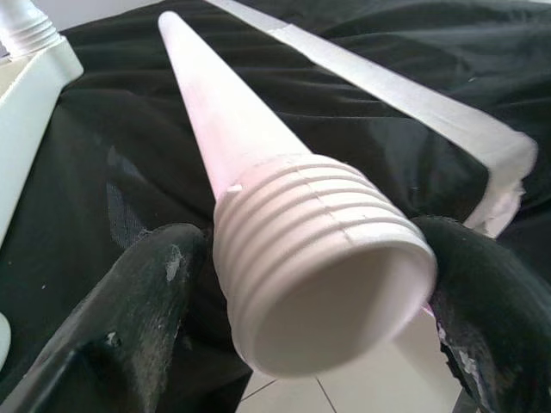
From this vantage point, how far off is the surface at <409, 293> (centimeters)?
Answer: 8.3 cm, roughly.
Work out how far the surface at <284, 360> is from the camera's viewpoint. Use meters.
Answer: Around 0.079 m.
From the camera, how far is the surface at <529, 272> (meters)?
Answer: Its depth is about 0.066 m.
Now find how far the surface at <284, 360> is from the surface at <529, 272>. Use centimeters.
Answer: Estimated: 5.4 cm.
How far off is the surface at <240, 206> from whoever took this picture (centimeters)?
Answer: About 8.2 cm.
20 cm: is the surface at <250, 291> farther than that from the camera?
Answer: no
